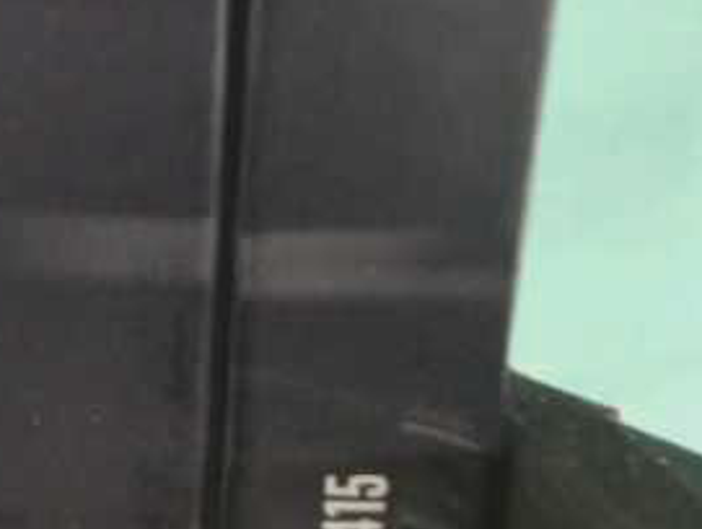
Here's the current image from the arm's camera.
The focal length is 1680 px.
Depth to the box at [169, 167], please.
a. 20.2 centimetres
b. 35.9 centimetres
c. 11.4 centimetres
c. 11.4 centimetres
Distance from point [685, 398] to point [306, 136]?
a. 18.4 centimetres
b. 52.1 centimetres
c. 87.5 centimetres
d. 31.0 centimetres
d. 31.0 centimetres
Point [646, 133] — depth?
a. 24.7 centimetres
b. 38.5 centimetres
b. 38.5 centimetres
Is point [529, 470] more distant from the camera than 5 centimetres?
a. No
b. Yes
b. Yes
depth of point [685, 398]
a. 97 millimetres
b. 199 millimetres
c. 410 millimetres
c. 410 millimetres
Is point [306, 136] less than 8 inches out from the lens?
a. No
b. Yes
b. Yes
